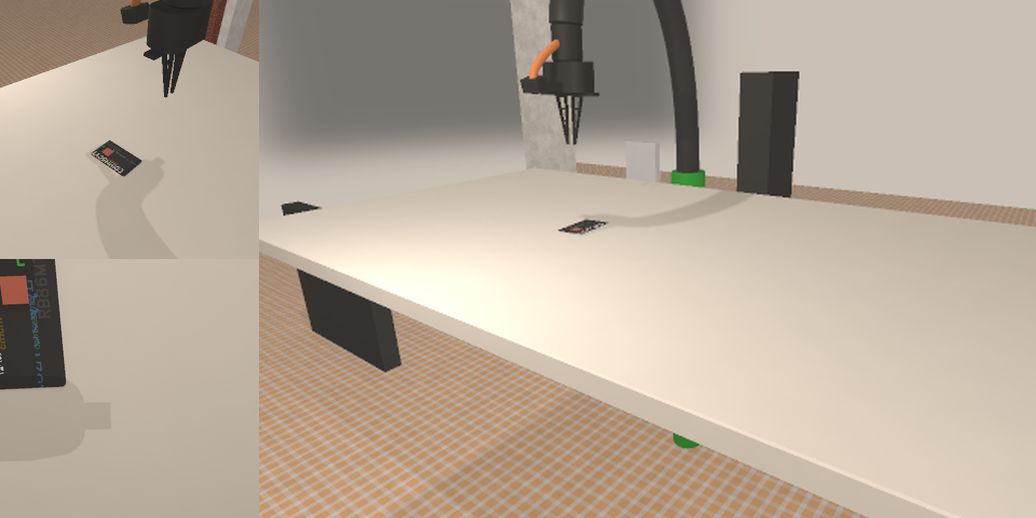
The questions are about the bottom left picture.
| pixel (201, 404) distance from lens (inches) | 9.8 |
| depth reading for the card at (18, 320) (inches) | 9.0 |
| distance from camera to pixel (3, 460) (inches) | 10.1 |
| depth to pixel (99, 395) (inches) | 9.7 |
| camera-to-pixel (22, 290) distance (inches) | 8.8 |
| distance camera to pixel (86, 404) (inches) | 9.7 |
